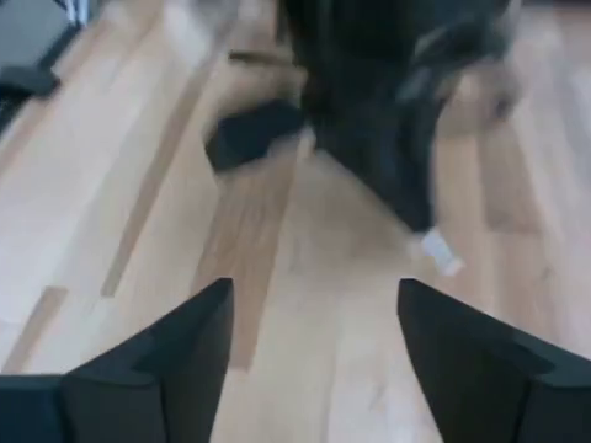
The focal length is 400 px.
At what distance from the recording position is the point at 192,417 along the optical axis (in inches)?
2.77

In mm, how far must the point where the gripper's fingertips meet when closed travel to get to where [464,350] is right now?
43

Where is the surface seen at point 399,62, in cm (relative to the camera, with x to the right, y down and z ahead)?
(4.3, -6.6, 16.8)

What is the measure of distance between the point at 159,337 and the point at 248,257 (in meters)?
0.186

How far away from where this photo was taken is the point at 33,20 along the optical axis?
0.403 m

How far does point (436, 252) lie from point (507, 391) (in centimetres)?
20.3

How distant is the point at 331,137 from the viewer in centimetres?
21.5

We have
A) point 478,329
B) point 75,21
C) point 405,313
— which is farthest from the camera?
point 75,21

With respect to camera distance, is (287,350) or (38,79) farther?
(38,79)

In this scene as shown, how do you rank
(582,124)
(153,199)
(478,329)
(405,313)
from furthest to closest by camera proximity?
1. (582,124)
2. (153,199)
3. (405,313)
4. (478,329)

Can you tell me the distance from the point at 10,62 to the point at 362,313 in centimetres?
39.6

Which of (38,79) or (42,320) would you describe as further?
(38,79)

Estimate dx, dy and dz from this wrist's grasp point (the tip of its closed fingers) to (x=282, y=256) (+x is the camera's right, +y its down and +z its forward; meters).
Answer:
(-0.014, 0.004, 0.146)

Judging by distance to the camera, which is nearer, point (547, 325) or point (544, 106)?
point (547, 325)

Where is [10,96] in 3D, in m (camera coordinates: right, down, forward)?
(-0.250, -0.110, 0.336)

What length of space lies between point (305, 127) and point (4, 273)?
0.211 m

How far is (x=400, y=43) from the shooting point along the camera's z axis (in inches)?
6.30

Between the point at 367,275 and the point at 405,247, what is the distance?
33mm

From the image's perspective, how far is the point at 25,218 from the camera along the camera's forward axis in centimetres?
26.6

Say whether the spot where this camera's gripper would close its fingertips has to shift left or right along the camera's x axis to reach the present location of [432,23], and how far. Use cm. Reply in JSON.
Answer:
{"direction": "right", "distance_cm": 4.7}

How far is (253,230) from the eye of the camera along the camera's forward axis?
0.266 meters

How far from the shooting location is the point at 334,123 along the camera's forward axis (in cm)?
20.9

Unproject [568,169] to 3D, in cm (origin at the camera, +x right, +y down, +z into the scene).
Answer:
(20.1, -3.9, 30.1)

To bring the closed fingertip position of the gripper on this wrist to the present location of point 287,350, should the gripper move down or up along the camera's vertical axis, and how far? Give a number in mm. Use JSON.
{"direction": "down", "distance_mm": 53}

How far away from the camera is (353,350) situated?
8.83 inches

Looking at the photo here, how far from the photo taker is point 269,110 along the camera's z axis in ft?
0.619

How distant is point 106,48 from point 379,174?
1.014ft
